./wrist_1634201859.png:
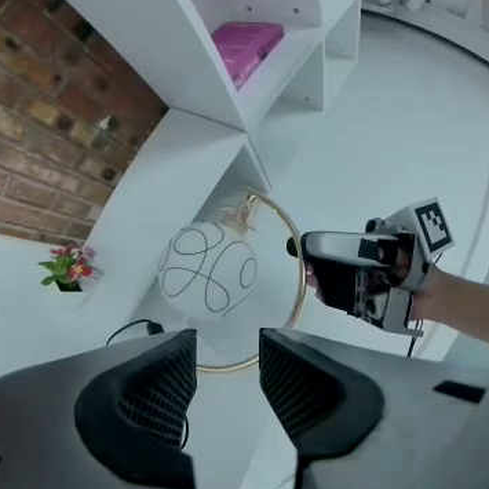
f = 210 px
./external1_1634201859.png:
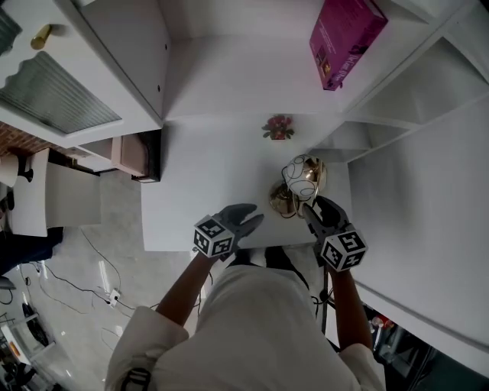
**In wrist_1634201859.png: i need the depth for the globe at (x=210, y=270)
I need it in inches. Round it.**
9 inches.

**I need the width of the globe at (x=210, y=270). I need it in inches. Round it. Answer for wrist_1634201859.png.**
4 inches.

